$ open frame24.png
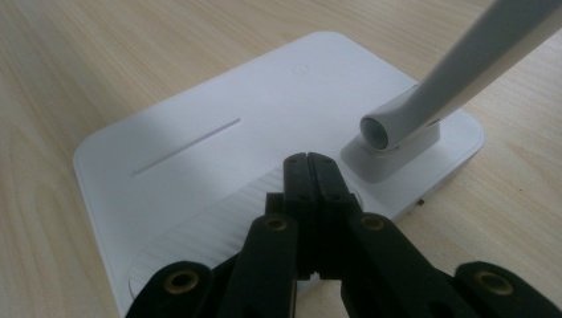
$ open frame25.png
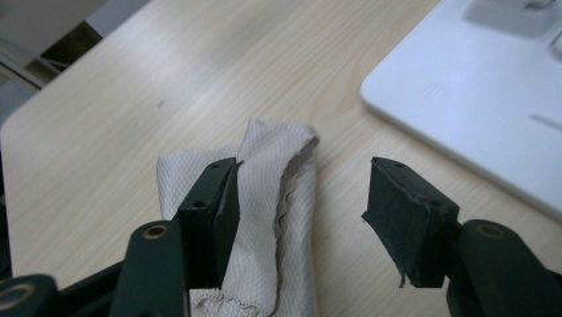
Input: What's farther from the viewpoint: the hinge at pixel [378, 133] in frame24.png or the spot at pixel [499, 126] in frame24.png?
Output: the spot at pixel [499, 126] in frame24.png
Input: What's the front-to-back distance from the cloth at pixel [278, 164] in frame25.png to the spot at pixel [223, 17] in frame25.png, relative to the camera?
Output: 156 millimetres
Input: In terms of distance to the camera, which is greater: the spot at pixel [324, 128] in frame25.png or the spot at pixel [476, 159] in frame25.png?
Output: the spot at pixel [324, 128] in frame25.png
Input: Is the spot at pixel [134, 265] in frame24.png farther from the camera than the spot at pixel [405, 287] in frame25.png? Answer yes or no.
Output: no
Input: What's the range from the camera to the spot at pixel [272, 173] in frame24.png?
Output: 127 millimetres
